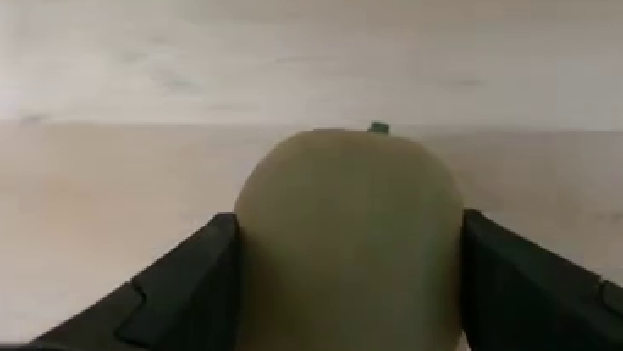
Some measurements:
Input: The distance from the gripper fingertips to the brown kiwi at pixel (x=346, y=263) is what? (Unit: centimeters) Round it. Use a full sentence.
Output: Right now, the brown kiwi at pixel (x=346, y=263) is 2 centimeters from the gripper tips.
